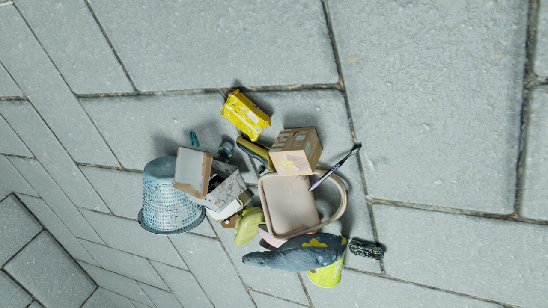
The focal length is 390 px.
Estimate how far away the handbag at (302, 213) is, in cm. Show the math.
Opposite edges: (259, 199), (348, 199)
Actual span ≈ 23.7 cm
Span in pixels = 348 - 259 = 89 px
Distance = focal length · actual span / span in pixels = 390 · 23.7 / 89 = 103.9 cm
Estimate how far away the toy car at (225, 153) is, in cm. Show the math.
Opposite edges: (228, 142), (221, 161)
Actual span ≈ 6.0 cm
Span in pixels = √((228 - 221)² + (161 - 142)²) = 20 px
Distance = focal length · actual span / span in pixels = 390 · 6.0 / 20 = 117.0 cm
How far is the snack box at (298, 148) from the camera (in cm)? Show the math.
Opposite edges: (268, 151), (322, 151)
Actual span ≈ 13.1 cm
Span in pixels = 322 - 268 = 54 px
Distance = focal length · actual span / span in pixels = 390 · 13.1 / 54 = 94.6 cm
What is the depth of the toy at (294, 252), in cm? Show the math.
Opposite edges: (243, 263), (346, 239)
Actual span ≈ 27.9 cm
Span in pixels = √((346 - 243)² + (263 - 239)²) = 106 px
Distance = focal length · actual span / span in pixels = 390 · 27.9 / 106 = 102.7 cm
